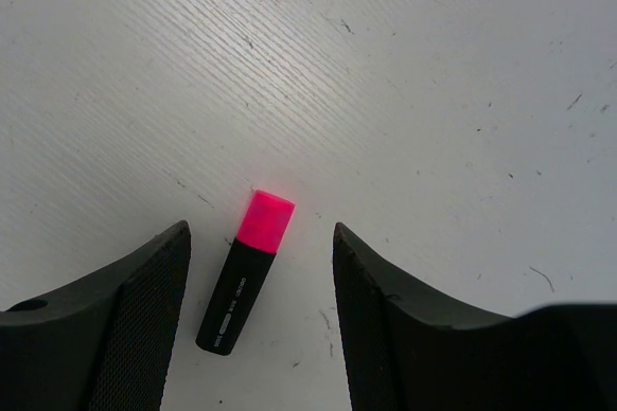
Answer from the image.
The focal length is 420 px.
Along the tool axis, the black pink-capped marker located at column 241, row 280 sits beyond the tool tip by 3.3 centimetres.
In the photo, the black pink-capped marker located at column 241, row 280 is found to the left of the gripper.
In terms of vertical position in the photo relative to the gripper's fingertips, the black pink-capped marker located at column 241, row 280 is further down.
